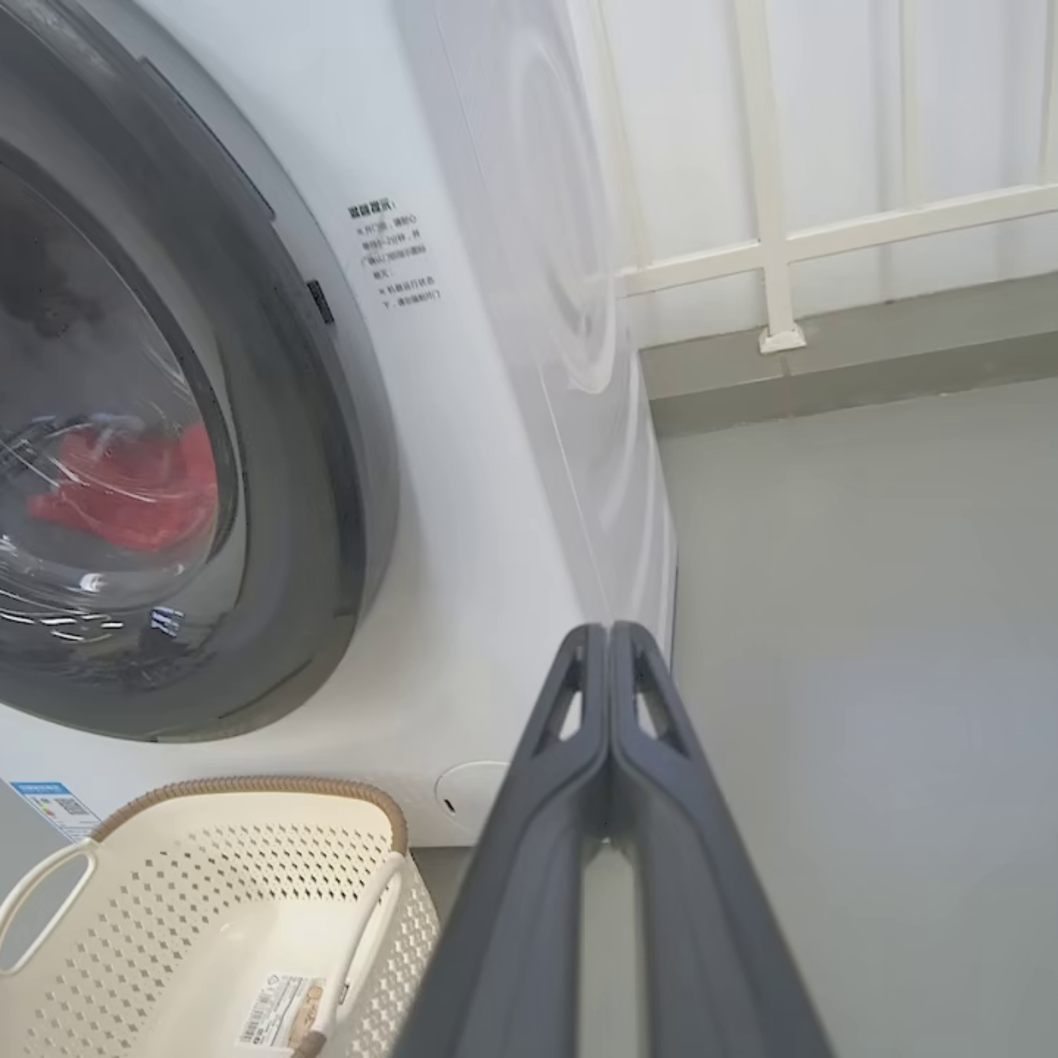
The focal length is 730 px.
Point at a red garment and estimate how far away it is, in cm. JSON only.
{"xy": [137, 494], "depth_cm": 51.8}
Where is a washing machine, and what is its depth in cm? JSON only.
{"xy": [85, 428], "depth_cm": 51.6}
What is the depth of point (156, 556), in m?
0.497
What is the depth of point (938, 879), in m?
0.483
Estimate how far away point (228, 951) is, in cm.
58.4
